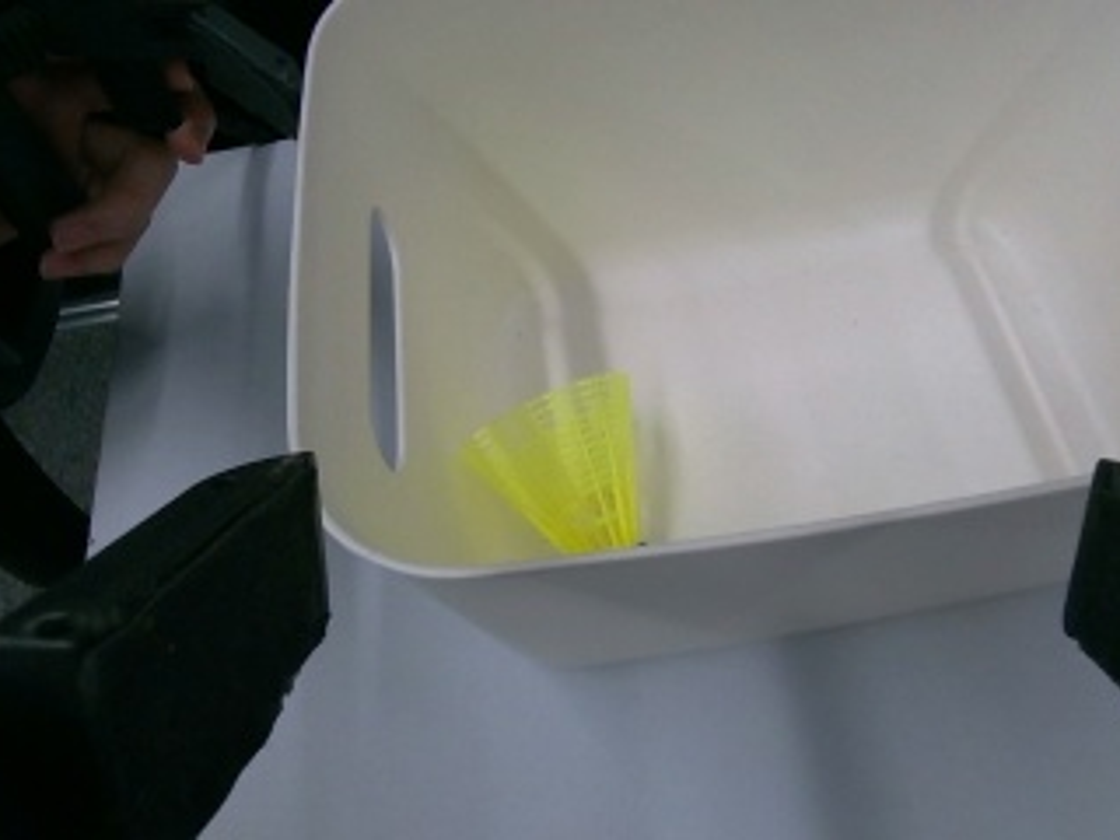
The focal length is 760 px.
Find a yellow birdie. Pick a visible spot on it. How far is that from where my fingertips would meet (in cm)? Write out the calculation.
Where the fingertips would meet: pixel (678, 464), depth: about 11.2 cm
Yellow birdie: pixel (568, 463), depth: about 25.8 cm
Forward = object depth - fingertip depth = 25.8 - 11.2 = 14.6 cm
Right of the fingertips: about -2.6 cm
Down from the fingertips: about 0.8 cm
Distance = sqrt(forward^2 + right^2 + down^2) = sqrt(14.6^2 + (-2.6)^2 + 0.8^2) = 14.9 cm
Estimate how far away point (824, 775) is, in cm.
24.6
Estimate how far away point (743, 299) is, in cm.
32.6
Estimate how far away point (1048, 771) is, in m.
0.242
